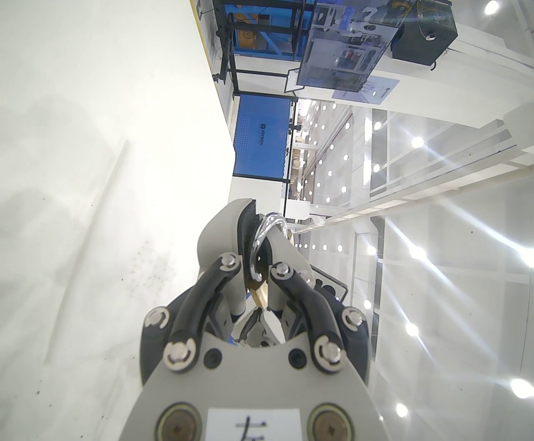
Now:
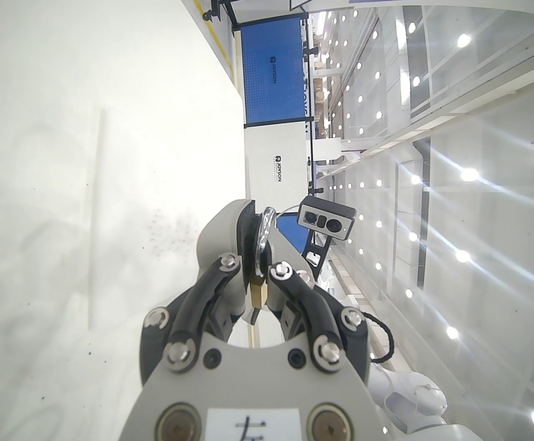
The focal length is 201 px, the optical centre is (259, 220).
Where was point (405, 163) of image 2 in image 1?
[363, 234]
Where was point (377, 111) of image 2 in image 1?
[342, 186]
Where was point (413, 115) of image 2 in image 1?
[372, 194]
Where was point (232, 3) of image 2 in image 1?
[238, 74]
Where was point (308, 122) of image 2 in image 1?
[284, 183]
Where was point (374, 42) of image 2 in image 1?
[346, 131]
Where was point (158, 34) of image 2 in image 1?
[187, 90]
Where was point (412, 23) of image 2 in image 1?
[378, 122]
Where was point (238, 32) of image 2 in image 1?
[238, 97]
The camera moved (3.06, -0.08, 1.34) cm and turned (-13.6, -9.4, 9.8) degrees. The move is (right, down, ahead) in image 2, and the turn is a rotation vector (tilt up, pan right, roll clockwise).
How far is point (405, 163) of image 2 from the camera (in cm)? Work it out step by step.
Same point in image 1: (363, 234)
Lens distortion: too large to triangulate
Estimated depth ≈ 515.0 cm
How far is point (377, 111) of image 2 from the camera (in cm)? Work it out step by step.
Same point in image 1: (342, 186)
Lens distortion: small
Without the rotation = (342, 186) rotated by (13.6, 9.4, -9.8) degrees = (380, 108)
Parallax in x = 380 - 377 = 3 px, too small to triangulate
Estimated depth ≈ 551.1 cm
